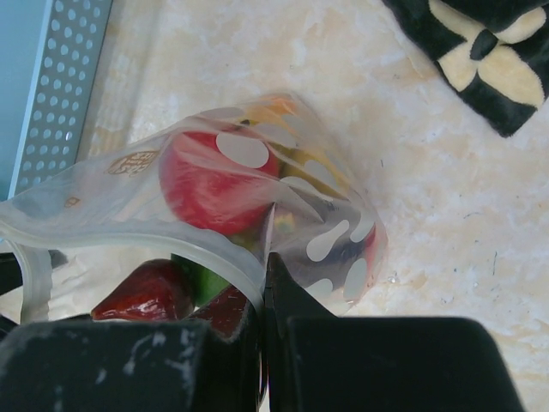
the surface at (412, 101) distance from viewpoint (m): 0.322
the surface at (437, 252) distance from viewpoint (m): 0.339
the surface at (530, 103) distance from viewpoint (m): 0.305
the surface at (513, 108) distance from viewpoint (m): 0.304
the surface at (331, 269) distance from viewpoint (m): 0.211
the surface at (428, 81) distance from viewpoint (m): 0.318
